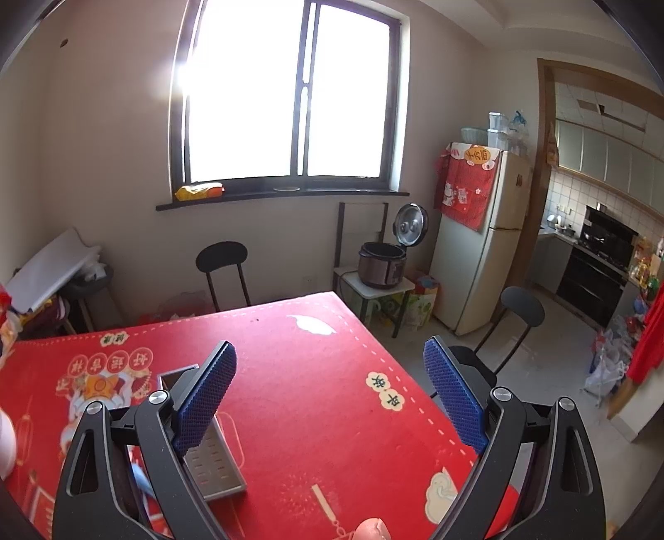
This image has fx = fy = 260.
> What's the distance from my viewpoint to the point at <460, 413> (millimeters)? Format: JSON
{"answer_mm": 76}
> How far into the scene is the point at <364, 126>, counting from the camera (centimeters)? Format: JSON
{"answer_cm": 151.6}
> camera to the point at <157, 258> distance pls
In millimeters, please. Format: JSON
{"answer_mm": 1154}
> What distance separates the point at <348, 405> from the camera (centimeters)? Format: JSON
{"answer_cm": 46.3}
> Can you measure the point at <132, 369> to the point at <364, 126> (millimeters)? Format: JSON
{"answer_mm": 1780}
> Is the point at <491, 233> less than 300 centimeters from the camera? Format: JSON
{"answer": true}
